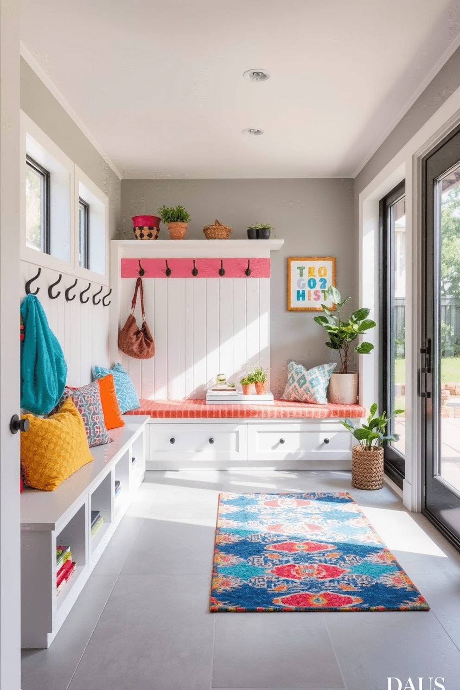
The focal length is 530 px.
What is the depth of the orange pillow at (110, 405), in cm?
372.7
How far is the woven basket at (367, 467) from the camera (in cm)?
389.1
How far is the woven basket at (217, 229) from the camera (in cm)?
468.8
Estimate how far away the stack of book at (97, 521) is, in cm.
274.2
